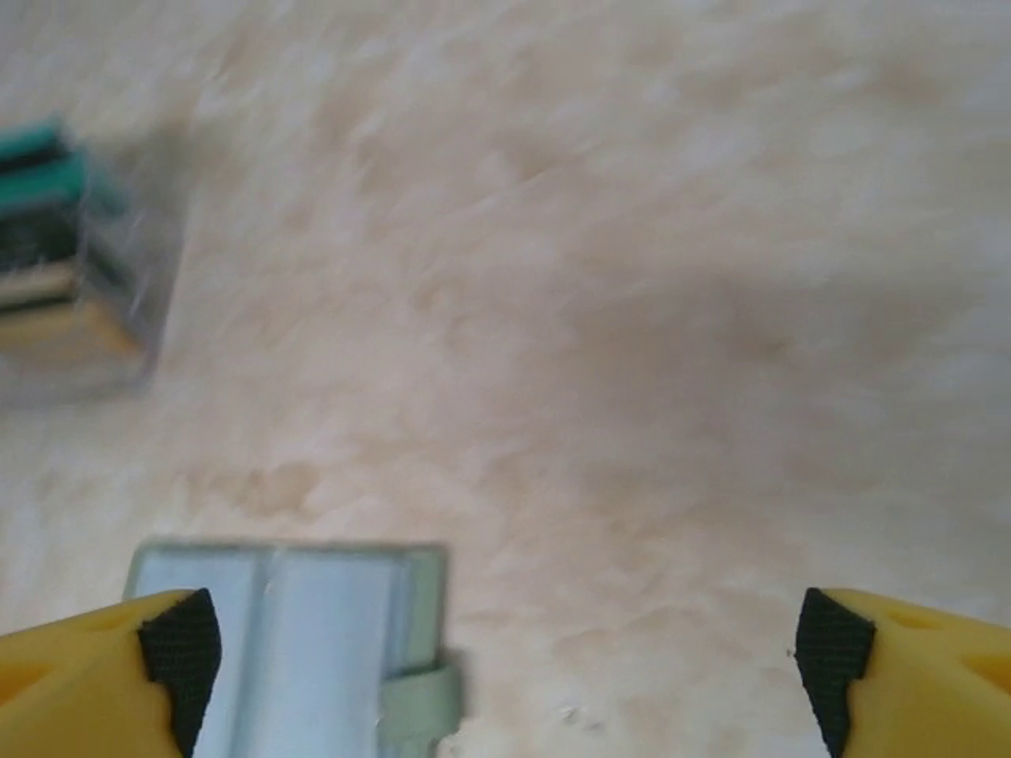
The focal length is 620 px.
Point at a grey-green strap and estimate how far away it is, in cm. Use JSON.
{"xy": [422, 703], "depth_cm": 22.3}
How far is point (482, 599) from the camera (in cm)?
24.1
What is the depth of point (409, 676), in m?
0.231
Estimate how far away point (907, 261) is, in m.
0.235
